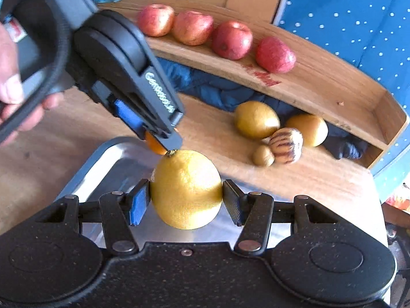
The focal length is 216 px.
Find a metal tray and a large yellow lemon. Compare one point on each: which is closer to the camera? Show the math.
Metal tray: at (92, 164), depth ~ 20.5 cm
Large yellow lemon: at (187, 189), depth ~ 12.0 cm
Compare the depths: 12.0 < 20.5
Closer to the camera: large yellow lemon
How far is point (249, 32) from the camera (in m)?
0.31
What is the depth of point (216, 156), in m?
0.27
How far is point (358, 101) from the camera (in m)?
0.34
